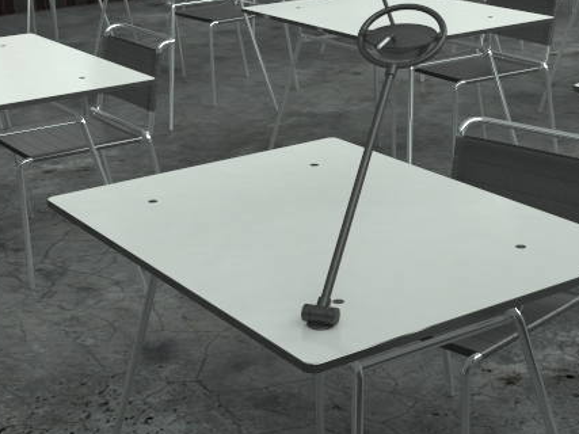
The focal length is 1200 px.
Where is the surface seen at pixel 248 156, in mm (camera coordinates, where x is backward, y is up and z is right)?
(-2569, 129, -87)

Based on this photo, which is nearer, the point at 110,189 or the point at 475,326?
the point at 475,326

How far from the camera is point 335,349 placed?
1695 millimetres

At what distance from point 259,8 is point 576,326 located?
1719 mm

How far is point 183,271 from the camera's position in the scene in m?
1.97

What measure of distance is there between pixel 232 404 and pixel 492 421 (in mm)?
612

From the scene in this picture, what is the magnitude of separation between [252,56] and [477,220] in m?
4.62

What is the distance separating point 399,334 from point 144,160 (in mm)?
3195

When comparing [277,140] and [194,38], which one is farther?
[194,38]

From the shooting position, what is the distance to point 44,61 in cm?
355

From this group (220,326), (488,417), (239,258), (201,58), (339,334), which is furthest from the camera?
(201,58)

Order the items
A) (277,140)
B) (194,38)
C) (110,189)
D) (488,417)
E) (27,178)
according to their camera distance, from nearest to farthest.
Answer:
(110,189) → (488,417) → (27,178) → (277,140) → (194,38)

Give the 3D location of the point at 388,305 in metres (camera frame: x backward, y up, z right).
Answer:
(-1.83, -0.13, 0.15)

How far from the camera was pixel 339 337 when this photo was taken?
5.68 feet

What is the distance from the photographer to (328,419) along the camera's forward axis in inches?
112

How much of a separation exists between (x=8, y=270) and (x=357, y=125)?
6.48 feet

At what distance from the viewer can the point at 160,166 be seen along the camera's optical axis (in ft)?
15.6

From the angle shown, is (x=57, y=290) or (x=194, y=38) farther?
(x=194, y=38)

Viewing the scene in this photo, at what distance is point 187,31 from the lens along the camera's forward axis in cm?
741

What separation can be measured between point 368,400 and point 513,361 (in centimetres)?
42

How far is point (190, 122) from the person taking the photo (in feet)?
17.6

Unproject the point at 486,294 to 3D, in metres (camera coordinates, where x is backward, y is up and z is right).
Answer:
(-1.86, -0.12, 0.30)

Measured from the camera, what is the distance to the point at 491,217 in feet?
7.14
